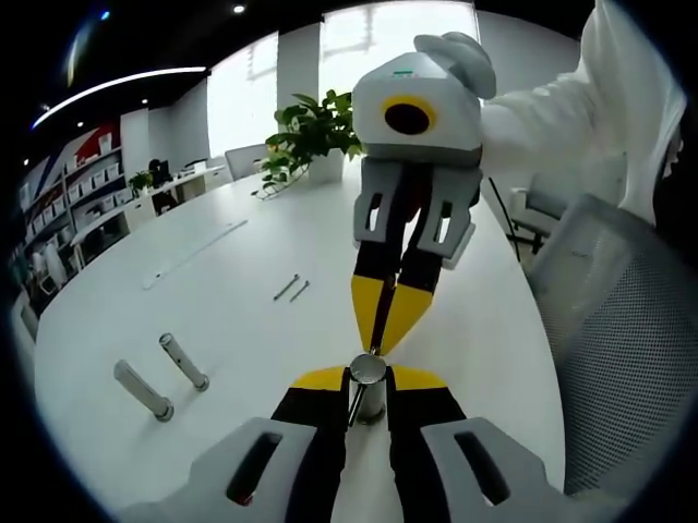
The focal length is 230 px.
So how far away from us is the surface at (196, 291) in this picture in centimeters? Answer in JSON. Answer: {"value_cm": 26.7}
How far does the camera sit from the surface at (530, 412) in centimeters? Answer in JSON. Answer: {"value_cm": 12.4}
does the camera sit more than 70 cm from the surface at (337, 290)
Answer in JSON. Answer: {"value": false}
How long would a straight line from the surface at (530, 412) to the surface at (476, 235) be in centimeters? Answer in JSON. Answer: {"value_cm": 34.5}
